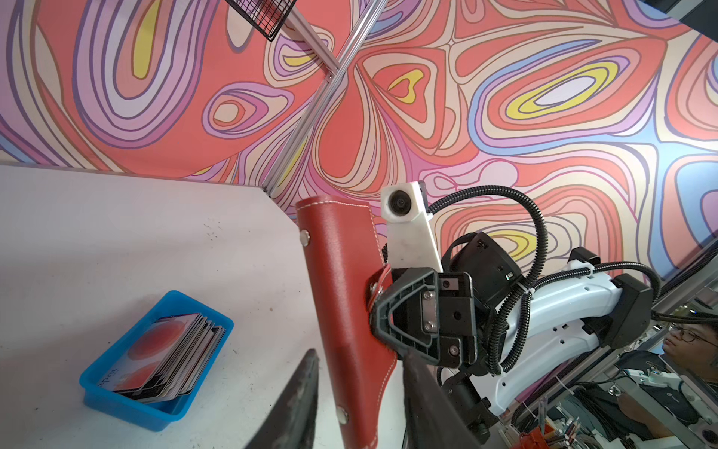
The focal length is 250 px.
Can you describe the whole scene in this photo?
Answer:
A white and black robot arm holds a reddish-brown leather-like item with pale stitching and metal studs above a white table. A small blue tray holding a stack of cards sits on the table to the left. Behind it all are panels covered in a colourful, swirling pattern, with a cluttered area at the lower right.
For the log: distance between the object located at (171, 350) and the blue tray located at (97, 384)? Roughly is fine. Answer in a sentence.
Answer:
I'd say 2 inches.
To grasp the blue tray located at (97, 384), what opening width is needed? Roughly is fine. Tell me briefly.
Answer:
4 inches wide.
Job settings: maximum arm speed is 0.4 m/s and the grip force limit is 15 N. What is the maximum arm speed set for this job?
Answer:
The maximum arm speed is 0.4 m/s.
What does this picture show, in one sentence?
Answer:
A robot arm grips a reddish-brown stitched item over a white table, with a tray of cards nearby and a brightly patterned backdrop behind.
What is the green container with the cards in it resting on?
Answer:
The container is blue; it's on a white table.
